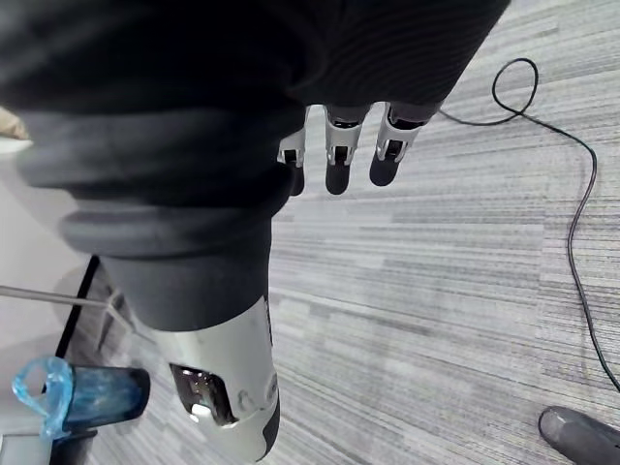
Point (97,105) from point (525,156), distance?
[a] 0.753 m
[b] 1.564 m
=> a
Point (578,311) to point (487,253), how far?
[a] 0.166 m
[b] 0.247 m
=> a
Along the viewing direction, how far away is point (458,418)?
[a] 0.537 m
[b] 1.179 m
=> a
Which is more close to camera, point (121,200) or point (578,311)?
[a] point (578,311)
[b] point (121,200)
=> b
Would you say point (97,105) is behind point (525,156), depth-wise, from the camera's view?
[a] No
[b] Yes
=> a
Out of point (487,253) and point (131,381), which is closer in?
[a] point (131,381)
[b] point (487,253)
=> b
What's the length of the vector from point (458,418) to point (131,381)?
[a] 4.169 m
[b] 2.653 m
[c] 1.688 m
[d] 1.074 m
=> d
